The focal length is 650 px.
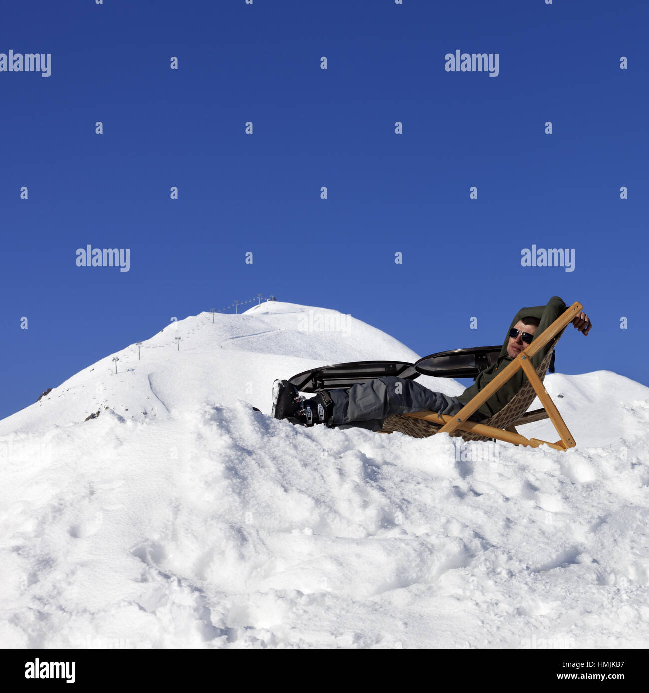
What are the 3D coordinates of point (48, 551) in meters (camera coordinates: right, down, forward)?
(-1.22, 0.91, 2.88)

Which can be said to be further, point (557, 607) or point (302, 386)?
point (302, 386)

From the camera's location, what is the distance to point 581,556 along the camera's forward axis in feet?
9.77

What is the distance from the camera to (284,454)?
11.9 ft

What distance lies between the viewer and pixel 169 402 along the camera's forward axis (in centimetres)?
3120

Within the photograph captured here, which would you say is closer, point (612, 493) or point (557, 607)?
point (557, 607)

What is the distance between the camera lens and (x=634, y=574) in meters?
2.86

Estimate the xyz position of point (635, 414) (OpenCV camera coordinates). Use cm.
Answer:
(254, 56, 530)

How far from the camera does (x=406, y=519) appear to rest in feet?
10.3

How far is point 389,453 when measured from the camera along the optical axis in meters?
3.91

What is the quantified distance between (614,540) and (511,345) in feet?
8.89

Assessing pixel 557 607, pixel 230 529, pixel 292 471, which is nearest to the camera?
pixel 557 607

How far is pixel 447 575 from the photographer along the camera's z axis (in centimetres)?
267

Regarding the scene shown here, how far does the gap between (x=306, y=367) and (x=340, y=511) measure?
28547 millimetres

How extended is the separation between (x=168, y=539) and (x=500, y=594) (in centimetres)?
145

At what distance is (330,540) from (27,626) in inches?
48.9

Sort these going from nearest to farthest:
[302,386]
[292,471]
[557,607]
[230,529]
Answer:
[557,607], [230,529], [292,471], [302,386]

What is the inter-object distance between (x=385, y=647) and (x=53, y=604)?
1.30m

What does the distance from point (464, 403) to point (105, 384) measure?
3191 cm

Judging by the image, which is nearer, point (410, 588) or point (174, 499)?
point (410, 588)

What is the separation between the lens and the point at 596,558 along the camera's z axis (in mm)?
2982

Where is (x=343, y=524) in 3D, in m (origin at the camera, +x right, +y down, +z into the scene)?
(0.09, 0.83, 3.04)

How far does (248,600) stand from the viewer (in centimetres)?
253
